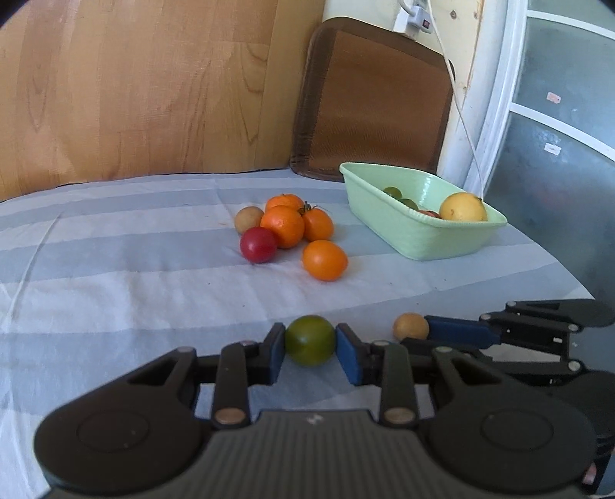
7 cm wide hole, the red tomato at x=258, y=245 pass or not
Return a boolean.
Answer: True
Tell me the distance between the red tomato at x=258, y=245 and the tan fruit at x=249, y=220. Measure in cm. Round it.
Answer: They're about 4 cm apart.
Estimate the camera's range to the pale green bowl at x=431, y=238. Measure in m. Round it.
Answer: Depth: 0.24 m.
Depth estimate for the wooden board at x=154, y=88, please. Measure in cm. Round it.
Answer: Looks like 31 cm.
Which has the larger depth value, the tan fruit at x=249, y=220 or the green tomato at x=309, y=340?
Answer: The more distant is the tan fruit.
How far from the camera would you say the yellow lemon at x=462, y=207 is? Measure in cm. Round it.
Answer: It's roughly 29 cm from the lens.
